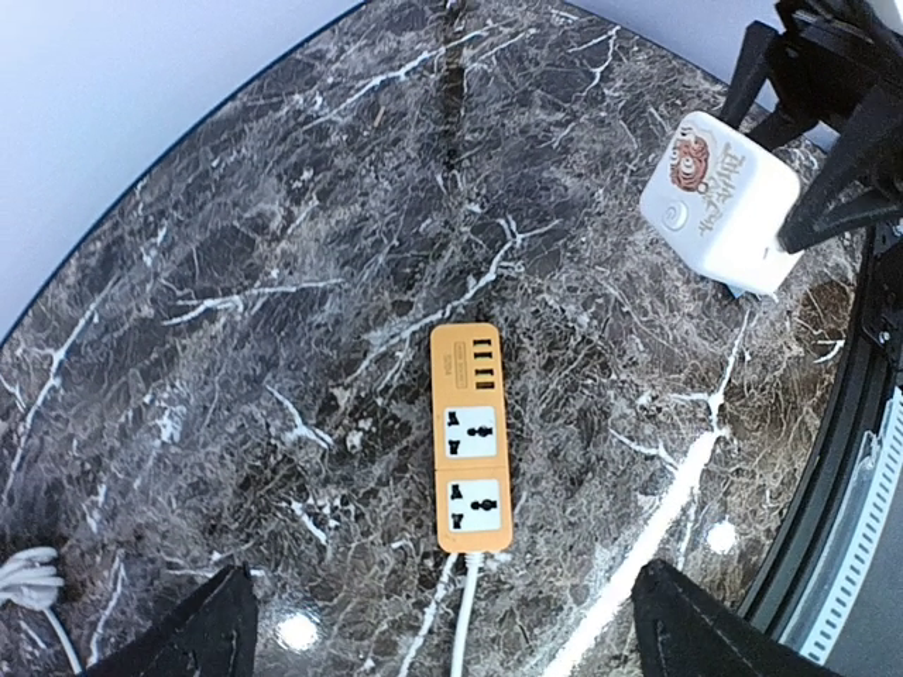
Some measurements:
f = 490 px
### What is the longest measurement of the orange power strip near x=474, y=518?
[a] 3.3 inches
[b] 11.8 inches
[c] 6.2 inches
c

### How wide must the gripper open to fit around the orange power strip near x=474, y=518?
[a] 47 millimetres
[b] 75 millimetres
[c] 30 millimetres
a

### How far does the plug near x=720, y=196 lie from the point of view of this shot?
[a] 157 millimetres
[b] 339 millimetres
a

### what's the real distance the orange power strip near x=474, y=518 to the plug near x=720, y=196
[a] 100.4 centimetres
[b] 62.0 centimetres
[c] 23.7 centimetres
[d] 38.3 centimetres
c

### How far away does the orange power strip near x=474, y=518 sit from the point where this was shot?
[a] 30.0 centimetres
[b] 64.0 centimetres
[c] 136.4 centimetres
a

